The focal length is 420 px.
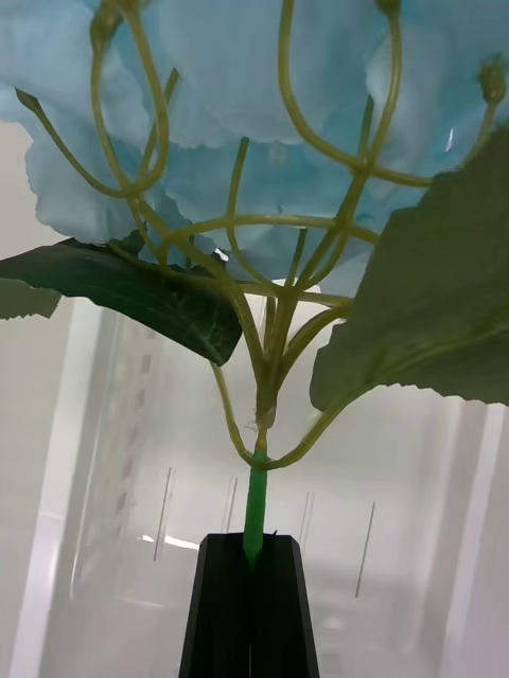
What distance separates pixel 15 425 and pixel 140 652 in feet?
0.611

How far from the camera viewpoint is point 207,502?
32.0 centimetres

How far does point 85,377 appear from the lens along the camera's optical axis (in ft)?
0.740

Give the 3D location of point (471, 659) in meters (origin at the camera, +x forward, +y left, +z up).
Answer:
(0.325, -0.173, -0.254)

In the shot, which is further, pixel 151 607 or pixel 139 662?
pixel 151 607

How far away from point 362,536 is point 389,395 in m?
0.111

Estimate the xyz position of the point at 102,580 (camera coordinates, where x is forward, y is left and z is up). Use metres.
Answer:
(0.313, 0.114, -0.184)

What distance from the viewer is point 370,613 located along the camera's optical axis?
0.317 m

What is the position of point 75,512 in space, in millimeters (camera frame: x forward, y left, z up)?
(226, 96, -95)

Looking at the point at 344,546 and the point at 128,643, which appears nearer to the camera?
the point at 128,643

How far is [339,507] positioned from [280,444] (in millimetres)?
67

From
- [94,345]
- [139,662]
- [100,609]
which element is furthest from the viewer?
[100,609]

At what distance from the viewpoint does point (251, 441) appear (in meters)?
0.317

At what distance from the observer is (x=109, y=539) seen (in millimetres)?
306

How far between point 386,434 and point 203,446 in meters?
0.141

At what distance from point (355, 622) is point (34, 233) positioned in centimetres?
39.0

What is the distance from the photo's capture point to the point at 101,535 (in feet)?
0.940

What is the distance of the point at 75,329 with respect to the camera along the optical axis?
22.6cm

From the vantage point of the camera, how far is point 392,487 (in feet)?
1.042

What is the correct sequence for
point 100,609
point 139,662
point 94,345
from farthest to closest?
point 100,609
point 139,662
point 94,345

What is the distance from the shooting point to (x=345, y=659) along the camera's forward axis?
301 mm

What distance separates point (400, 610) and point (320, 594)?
0.205ft
